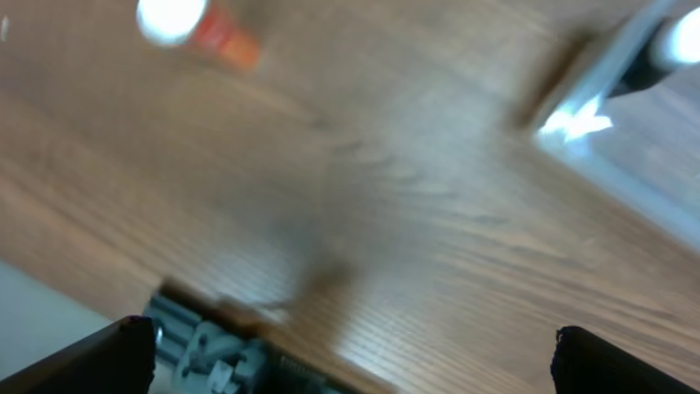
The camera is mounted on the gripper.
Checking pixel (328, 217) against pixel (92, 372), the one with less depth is pixel (92, 372).
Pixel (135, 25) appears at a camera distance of 14.2 inches.
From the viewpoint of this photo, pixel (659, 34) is 10.1 inches away.
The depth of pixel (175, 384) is 14.9 inches.
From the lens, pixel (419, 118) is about 14.2 inches away.
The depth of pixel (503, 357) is 15.1 inches.
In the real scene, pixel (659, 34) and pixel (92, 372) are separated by 12.9 inches, point to point.
